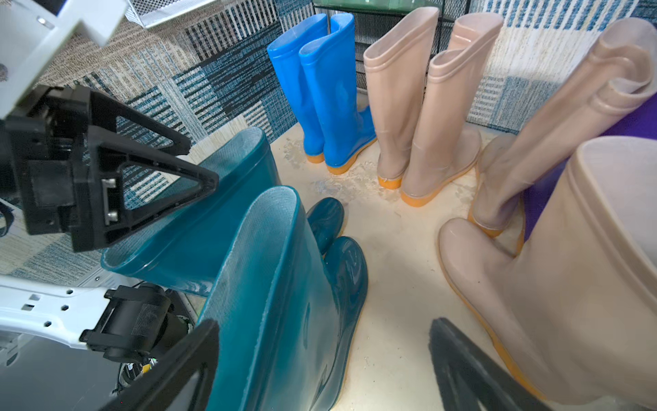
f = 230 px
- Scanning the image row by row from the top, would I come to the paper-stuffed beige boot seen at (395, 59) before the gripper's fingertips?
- Yes.
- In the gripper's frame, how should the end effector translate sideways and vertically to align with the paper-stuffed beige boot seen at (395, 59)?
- Right: 99 millimeters / up: 113 millimeters.
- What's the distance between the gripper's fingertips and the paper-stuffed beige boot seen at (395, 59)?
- 355 millimeters.
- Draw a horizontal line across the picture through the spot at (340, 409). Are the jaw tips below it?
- No.
